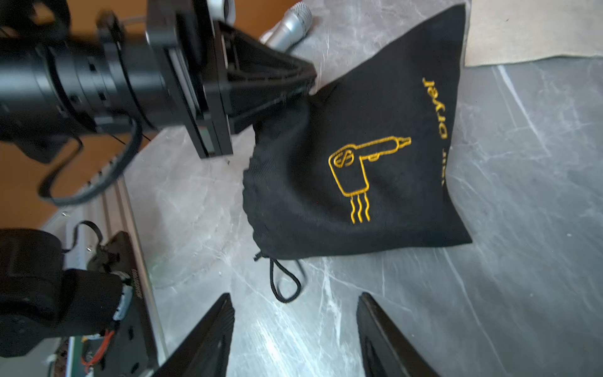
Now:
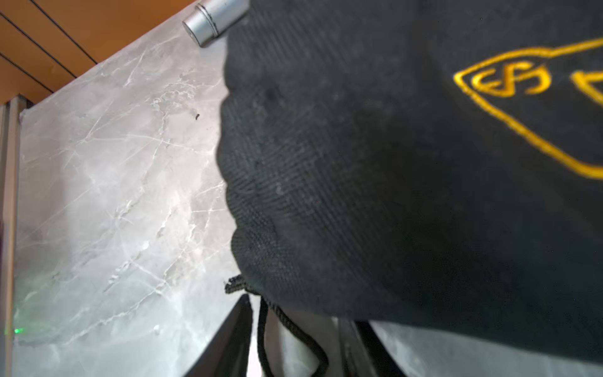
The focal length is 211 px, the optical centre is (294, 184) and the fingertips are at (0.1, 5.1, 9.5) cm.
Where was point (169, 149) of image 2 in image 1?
[215, 184]
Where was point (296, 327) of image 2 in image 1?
[284, 268]
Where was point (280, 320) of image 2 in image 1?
[277, 266]
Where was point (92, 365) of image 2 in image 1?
[192, 293]
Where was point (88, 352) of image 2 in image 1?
[189, 287]
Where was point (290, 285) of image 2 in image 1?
[276, 246]
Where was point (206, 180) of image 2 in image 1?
[236, 200]
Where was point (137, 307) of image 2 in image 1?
[209, 265]
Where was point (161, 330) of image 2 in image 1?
[222, 274]
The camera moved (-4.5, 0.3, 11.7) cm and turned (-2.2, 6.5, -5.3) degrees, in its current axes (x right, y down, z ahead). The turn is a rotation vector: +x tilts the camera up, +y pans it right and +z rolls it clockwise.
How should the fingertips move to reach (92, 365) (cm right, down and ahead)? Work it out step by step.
Same point in image 1: (192, 293)
Lens distortion: small
Corrected for the turn = (192, 293) rotated by (2.2, -6.5, 5.3) degrees = (153, 278)
Disparity in y = 278 - 365 = -87 px
Pixels from centre = 278 - 184 = 94 px
Depth = (focal length * move down - pixels from centre * move ahead) / disparity = (211 * 0.3 - 94 * 11.7) / (-87) = (63.3 - 1099.8) / (-87) = -1036.5 / (-87) = 11.9 cm
Right of the camera: about -11.4 cm
Down from the camera: about 9.6 cm
Offset = (right, down, depth) - fingertips = (-11.4, 9.6, 11.9) - (0.1, 5.1, 9.5) = (-11.5, 4.5, 2.4) cm
If I closed now, would that point be between the fingertips? no
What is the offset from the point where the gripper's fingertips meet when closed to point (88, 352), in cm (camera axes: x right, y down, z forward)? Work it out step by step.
Same point in image 1: (189, 287)
Lens distortion: small
Corrected for the turn = (189, 287) rotated by (2.2, -6.5, 5.3) degrees = (150, 272)
Disparity in y = 272 - 352 = -80 px
Pixels from centre = 272 - 184 = 88 px
Depth = (focal length * move down - pixels from centre * move ahead) / disparity = (211 * 0.3 - 88 * 11.7) / (-80) = (63.3 - 1029.6) / (-80) = -966.3 / (-80) = 12.1 cm
Right of the camera: about -11.9 cm
Down from the camera: about 9.0 cm
Offset = (right, down, depth) - fingertips = (-11.9, 9.0, 12.1) - (0.1, 5.1, 9.5) = (-12.0, 3.9, 2.6) cm
If I closed now, would that point be between the fingertips? no
